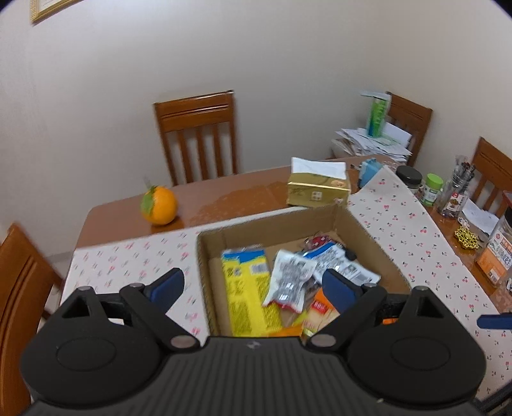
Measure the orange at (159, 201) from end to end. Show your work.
True size ~ 7.8 cm
Opposite edges: (154, 224), (164, 187)
Apparent size = sqrt((164 - 154)**2 + (224 - 187)**2) = 38 px
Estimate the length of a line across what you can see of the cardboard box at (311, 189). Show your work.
True size ~ 13.1 cm
Opposite edges: (287, 187), (349, 194)
Apparent size = sqrt((349 - 287)**2 + (194 - 187)**2) = 62 px
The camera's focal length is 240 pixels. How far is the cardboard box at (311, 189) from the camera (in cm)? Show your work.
Depth = focal length * true size / apparent size = 240 * 13.1 / 62 = 50.7 cm
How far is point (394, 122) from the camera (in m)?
1.23
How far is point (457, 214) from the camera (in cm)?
43.8
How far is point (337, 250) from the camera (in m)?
0.36
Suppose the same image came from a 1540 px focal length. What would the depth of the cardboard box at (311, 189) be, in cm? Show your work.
Depth = focal length * true size / apparent size = 1540 * 13.1 / 62 = 325.4 cm
